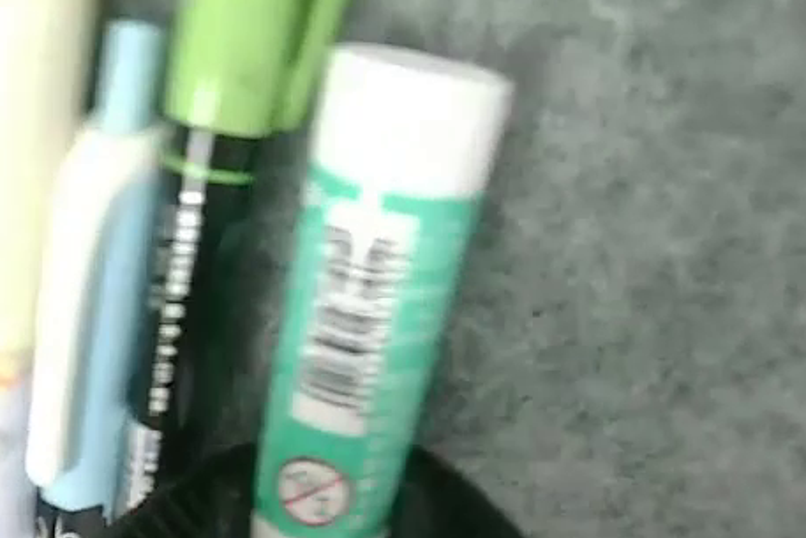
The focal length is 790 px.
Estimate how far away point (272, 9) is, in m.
0.089
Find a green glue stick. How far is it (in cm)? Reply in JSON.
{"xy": [371, 276], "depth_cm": 9.0}
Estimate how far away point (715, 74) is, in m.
0.096
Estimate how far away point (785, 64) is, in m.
0.096
